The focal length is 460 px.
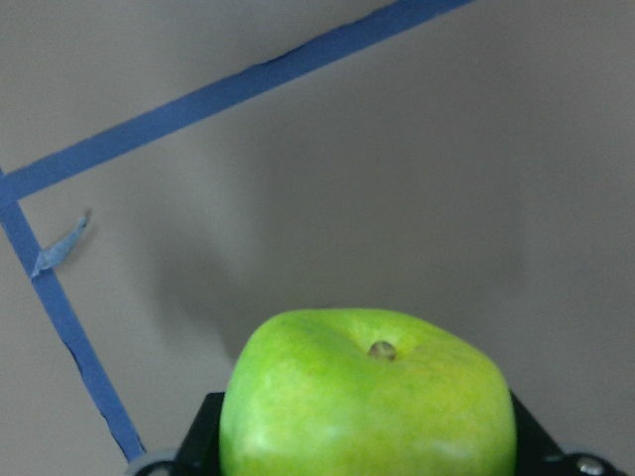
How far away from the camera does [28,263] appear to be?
0.165m

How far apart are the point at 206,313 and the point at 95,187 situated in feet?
0.193

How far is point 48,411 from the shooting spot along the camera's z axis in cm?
17.4

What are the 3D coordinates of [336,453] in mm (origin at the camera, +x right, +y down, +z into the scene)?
(4, 49, 105)

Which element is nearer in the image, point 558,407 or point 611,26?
point 611,26

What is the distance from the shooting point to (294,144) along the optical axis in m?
0.158

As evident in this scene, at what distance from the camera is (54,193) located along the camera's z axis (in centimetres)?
16.1

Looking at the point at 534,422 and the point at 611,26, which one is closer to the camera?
the point at 534,422

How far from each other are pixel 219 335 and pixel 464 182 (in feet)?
0.341

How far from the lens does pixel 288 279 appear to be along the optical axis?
0.545ft

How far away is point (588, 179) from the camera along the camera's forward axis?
6.30 inches

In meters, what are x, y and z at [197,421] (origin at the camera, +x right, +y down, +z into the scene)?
(-0.034, 0.051, 0.128)

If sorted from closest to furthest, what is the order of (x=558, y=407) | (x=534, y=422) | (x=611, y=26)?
(x=534, y=422)
(x=611, y=26)
(x=558, y=407)

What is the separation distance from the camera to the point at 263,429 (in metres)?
0.112

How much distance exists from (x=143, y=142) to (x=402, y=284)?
10.3 cm

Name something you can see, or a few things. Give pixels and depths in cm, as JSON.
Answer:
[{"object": "table", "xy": [347, 198], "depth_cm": 16.1}]

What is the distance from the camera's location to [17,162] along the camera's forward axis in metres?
0.158

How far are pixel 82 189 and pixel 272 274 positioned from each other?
72 mm
